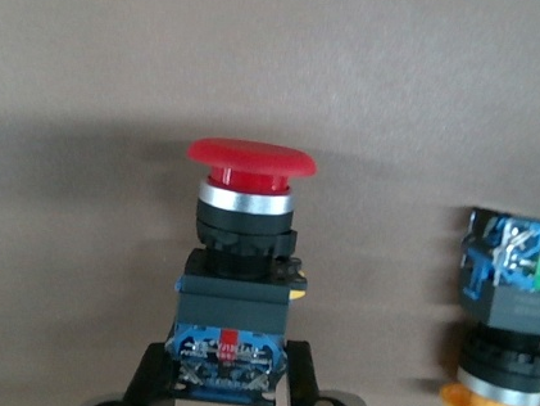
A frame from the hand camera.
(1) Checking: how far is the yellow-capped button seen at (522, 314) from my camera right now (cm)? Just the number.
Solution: 16.7
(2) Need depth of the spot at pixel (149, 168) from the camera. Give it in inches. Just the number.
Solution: 7.3
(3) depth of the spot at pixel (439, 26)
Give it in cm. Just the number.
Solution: 17.8
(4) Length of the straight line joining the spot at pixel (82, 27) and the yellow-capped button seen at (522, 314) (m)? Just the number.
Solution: 0.182
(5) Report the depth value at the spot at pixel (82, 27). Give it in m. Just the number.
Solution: 0.176
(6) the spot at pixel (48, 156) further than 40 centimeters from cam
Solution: no
